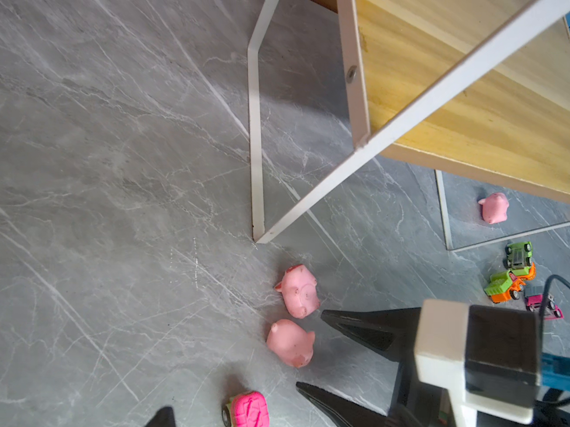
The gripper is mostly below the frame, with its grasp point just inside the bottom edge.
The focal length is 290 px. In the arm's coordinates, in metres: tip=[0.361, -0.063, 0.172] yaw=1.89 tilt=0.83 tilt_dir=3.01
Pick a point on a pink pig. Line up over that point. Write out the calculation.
Pink pig: at (289, 341)
Where the gripper would land: (193, 373)
Offset right in the picture ≈ 0.072 m
Offset up in the picture ≈ 0.024 m
Picture right, in the arm's axes = (cos(yaw), sin(yaw)) = (cos(1.89), sin(1.89)) = (-0.314, 0.949)
Picture up, in the arm's axes = (-sin(yaw), cos(yaw)) = (-0.949, -0.314)
Move = offset right × picture right + offset up × picture up = 0.072 × (-0.314, 0.949) + 0.024 × (-0.949, -0.314) = (-0.045, 0.061) m
Target = tip + move = (0.361, -0.063) + (-0.045, 0.061) = (0.316, -0.002) m
Distance to move = √((-0.045)² + 0.061²) = 0.076 m
Lined up before the move (within 0.02 m)? 0.076 ≥ 0.02, so no
